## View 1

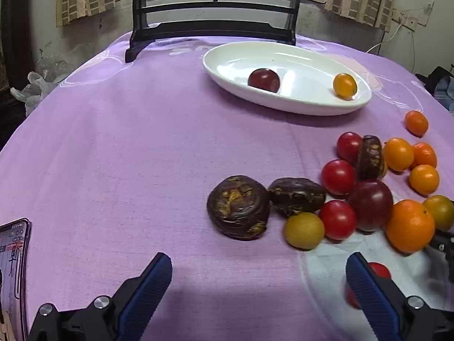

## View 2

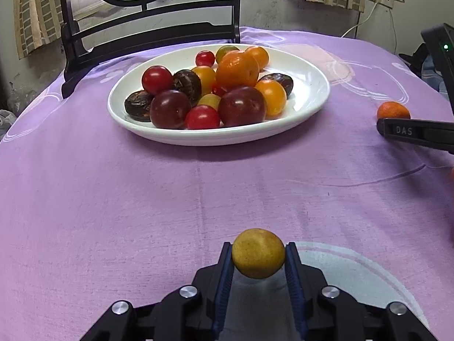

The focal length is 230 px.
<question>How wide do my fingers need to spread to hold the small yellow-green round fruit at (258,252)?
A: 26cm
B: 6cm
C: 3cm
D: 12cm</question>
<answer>C</answer>
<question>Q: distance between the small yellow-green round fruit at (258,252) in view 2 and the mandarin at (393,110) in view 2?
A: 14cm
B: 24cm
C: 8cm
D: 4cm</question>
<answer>B</answer>
